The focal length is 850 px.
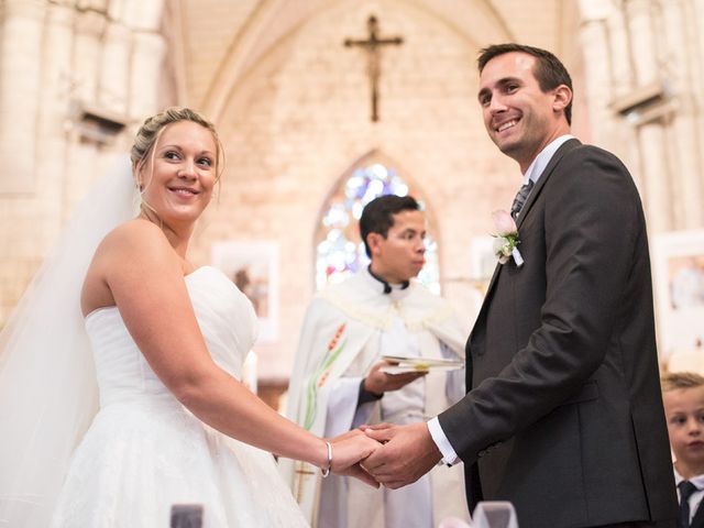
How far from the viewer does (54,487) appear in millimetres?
2373

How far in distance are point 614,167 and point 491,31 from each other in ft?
36.0

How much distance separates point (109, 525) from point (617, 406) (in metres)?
1.28

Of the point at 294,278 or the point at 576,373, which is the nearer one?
the point at 576,373

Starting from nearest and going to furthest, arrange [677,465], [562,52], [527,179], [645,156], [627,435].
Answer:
[627,435], [527,179], [677,465], [645,156], [562,52]

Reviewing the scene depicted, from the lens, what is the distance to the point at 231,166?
13.0m

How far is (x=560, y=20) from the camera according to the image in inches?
481

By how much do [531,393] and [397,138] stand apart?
1110 centimetres

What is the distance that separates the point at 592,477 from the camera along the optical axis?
6.89 feet

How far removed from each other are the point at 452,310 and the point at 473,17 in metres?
9.22

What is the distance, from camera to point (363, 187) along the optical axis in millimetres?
13023

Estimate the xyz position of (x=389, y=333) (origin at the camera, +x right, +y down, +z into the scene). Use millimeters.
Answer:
(194, 357, 4363)

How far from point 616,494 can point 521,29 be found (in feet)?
36.6

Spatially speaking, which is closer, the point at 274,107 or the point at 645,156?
the point at 645,156

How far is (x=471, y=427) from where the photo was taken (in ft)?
7.30

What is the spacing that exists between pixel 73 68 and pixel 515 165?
21.6 feet

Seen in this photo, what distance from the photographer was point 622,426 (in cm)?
211

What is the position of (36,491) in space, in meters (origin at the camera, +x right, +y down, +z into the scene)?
(-0.87, 0.63, 2.36)

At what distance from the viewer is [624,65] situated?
876cm

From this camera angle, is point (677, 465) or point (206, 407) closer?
point (206, 407)

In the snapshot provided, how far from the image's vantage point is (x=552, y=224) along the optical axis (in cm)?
228

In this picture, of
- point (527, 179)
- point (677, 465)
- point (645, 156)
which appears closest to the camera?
point (527, 179)

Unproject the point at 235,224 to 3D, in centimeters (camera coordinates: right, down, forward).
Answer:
(-172, -58, 1263)
